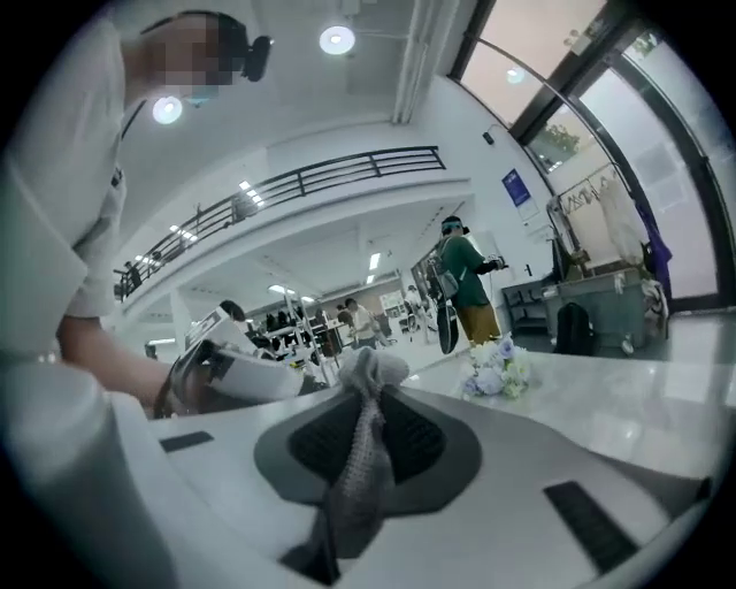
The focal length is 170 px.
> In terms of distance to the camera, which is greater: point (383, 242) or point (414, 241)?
Point (414, 241).
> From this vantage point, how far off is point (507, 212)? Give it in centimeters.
195 centimeters.
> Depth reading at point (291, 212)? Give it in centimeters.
215 centimeters.
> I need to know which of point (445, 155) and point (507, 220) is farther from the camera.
Point (445, 155).
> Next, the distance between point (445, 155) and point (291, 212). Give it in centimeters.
297 centimeters.
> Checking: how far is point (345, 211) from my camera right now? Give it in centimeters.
228 centimeters.
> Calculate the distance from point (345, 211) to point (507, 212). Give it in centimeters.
233 centimeters.
